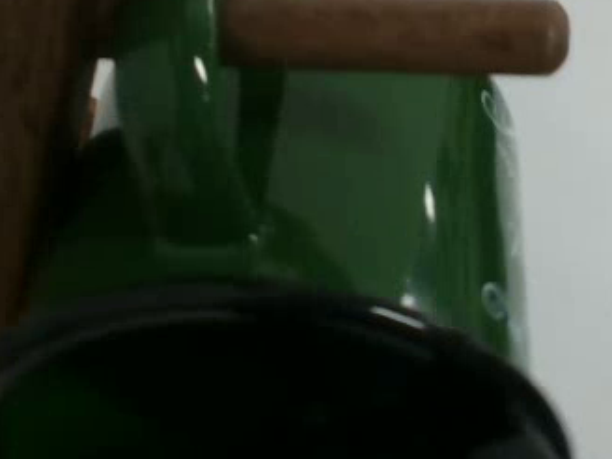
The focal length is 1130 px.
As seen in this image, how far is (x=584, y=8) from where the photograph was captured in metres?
0.40

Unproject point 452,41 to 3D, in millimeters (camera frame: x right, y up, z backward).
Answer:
(17, 22, -131)

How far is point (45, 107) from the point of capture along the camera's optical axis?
156 mm

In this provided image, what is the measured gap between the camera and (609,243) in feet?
1.14

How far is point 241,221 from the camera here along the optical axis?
0.475 feet

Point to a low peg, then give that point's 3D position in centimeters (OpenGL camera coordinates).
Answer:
(392, 34), at (1.0, 2.3, -13.4)

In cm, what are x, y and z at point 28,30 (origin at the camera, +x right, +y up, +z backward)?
(-3.4, 2.5, -14.5)

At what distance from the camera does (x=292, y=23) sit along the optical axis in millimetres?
144

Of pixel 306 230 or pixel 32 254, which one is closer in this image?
pixel 306 230

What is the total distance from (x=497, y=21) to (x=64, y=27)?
5.4cm

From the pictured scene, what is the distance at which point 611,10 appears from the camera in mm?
399

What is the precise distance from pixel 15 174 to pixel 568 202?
218 mm

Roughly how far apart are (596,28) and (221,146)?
28.0 centimetres

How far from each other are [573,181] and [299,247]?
0.744ft

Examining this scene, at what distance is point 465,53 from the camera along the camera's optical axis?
13.1 cm

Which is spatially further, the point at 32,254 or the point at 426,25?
the point at 32,254

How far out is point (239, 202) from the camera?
145 millimetres
